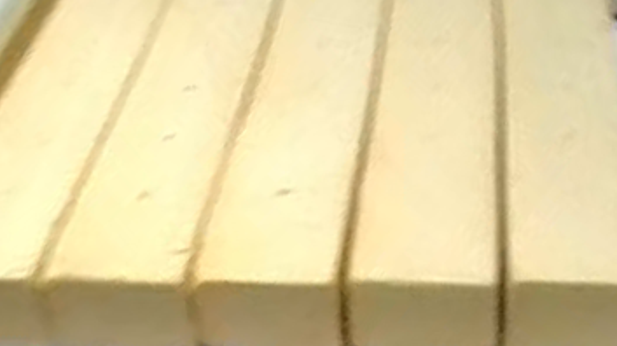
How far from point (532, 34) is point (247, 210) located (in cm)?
23.2

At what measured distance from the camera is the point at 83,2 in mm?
775

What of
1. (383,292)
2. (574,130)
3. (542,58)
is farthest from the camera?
(542,58)

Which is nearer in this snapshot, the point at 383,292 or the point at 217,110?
the point at 383,292

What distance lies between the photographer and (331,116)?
2.180 feet

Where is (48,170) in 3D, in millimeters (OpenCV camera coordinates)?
(-151, -1, 651)

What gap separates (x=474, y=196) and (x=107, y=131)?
0.234 m

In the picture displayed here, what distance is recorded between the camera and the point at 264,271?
1.862 feet

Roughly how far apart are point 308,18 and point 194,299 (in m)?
0.257

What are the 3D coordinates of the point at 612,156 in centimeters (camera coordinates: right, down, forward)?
(17.3, -1.0, 60.8)

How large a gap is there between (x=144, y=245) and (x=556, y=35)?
0.303 metres

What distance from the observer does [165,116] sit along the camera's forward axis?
692 millimetres

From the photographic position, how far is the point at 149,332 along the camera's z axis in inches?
23.11

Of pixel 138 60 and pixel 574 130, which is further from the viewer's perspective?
pixel 138 60

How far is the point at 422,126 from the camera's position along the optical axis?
651 millimetres

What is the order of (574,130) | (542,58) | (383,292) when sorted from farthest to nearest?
1. (542,58)
2. (574,130)
3. (383,292)

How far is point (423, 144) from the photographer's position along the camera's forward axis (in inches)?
25.29

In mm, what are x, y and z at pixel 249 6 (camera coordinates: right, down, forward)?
(-42, -119, 784)

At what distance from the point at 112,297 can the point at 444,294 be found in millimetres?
171

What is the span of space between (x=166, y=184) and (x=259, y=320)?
102 mm

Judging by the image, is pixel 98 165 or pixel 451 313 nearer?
pixel 451 313

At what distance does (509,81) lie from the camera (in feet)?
2.260

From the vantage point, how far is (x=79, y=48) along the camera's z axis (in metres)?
0.739
